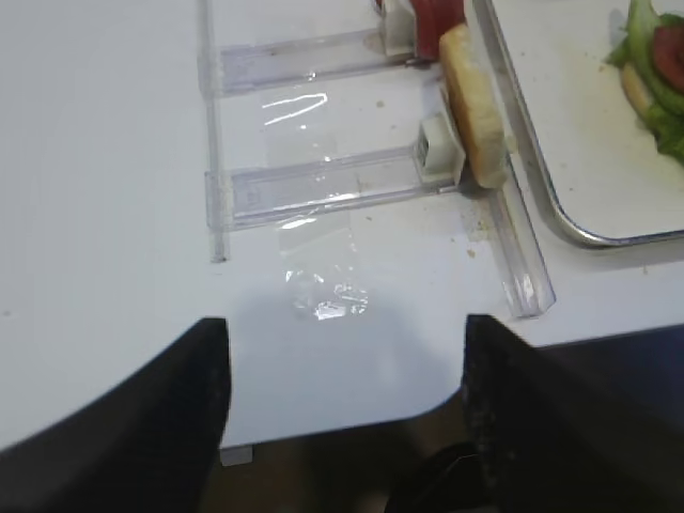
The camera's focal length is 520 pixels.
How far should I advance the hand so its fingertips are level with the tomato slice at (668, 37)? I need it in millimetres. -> 227
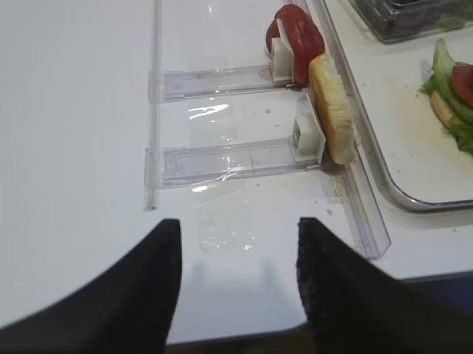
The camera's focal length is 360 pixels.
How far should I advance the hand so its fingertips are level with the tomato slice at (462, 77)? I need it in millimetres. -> 222
